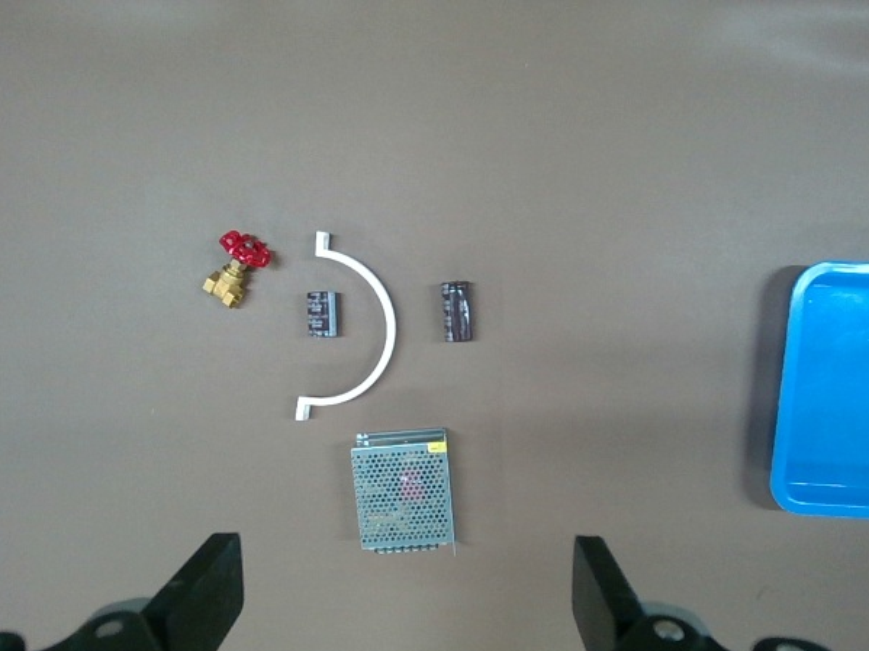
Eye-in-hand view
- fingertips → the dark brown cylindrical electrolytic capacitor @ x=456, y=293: 428 mm
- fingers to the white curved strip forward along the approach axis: 420 mm
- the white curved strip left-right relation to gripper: left
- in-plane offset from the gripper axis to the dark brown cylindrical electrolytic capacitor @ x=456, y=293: 23 mm right, 88 mm up
